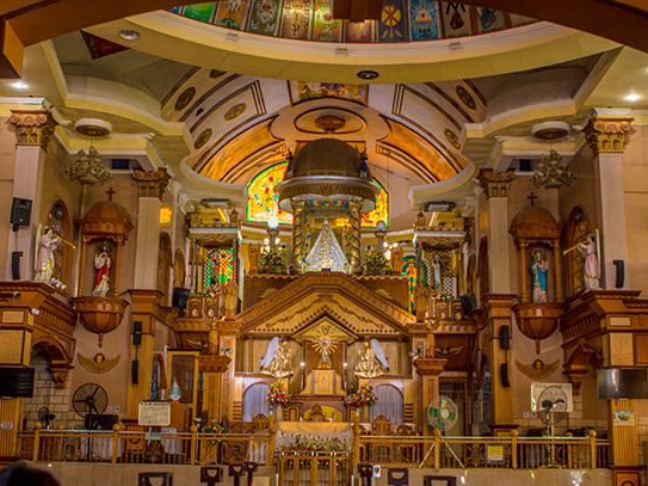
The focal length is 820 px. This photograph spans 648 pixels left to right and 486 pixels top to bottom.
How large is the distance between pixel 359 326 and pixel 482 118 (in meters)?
7.54

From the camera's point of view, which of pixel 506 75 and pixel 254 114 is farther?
pixel 254 114

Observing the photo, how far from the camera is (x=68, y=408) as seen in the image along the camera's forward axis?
20593mm

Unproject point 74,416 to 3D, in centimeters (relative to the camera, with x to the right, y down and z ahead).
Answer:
(-626, 434, 2059)

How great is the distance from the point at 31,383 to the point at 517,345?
460 inches

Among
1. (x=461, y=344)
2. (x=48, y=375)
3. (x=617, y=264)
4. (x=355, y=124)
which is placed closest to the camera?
(x=617, y=264)

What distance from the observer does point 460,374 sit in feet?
83.1

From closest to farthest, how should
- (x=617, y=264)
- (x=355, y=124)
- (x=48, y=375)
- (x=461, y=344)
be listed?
1. (x=617, y=264)
2. (x=48, y=375)
3. (x=461, y=344)
4. (x=355, y=124)

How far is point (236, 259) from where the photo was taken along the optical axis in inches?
1132

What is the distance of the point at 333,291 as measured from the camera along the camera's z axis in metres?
25.4

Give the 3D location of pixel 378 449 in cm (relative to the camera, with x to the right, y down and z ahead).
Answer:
(127, 478, 1894)

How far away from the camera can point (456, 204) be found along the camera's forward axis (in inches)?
1067

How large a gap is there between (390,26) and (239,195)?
10.2 m

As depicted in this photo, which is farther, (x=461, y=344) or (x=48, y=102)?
(x=461, y=344)

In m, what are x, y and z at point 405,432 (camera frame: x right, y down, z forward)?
(2.03, 4.75, 20.43)

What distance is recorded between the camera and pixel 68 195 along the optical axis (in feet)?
68.4

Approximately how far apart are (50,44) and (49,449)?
27.4 feet

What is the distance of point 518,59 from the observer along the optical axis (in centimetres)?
1791

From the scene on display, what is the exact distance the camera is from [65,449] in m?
18.2

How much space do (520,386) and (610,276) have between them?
450 cm

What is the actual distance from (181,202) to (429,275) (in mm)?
8988

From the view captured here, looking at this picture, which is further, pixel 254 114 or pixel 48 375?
pixel 254 114

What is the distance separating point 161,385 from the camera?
76.0ft
